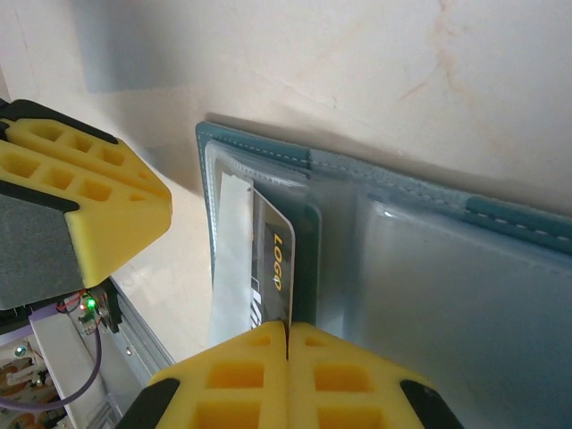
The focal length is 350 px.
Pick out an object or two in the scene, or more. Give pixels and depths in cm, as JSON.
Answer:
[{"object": "open card holder", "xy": [420, 268], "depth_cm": 7.6}]

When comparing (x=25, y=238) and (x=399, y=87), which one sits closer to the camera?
(x=399, y=87)

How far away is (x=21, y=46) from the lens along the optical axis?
34.6cm

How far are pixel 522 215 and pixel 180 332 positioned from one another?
0.222 metres

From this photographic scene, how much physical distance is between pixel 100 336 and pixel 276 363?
53.7 cm

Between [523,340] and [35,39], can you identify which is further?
[35,39]

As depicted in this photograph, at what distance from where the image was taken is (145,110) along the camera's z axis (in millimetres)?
171

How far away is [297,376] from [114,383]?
63.7 centimetres

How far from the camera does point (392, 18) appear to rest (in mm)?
70

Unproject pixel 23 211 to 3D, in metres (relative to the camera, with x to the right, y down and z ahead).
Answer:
(-0.079, -0.001, 0.105)

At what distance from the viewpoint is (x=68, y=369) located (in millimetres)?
660

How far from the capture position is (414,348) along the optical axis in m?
0.085

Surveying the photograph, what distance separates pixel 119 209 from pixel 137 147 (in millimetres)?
84

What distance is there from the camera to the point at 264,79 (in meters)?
0.103

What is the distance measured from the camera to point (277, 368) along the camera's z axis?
2.64 inches

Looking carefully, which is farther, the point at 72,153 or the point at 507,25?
the point at 72,153

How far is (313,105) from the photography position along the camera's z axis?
9.3 centimetres

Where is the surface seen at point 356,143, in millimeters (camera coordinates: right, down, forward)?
(18, -17, 86)
